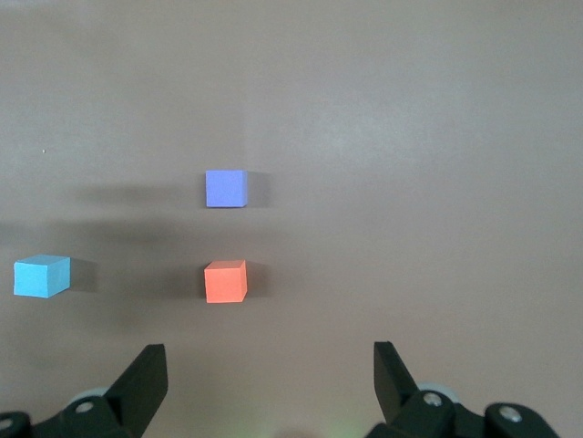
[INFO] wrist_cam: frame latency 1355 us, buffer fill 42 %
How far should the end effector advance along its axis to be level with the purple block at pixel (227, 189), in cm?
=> 43.0
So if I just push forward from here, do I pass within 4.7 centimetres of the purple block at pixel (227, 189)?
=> No.
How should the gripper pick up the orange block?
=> Squeeze two opposite sides gently.
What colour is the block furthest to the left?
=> The block furthest to the left is light blue.
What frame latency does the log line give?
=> 1355 us
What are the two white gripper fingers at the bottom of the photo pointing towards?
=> The fingers are black, and point towards the blocks' surface.
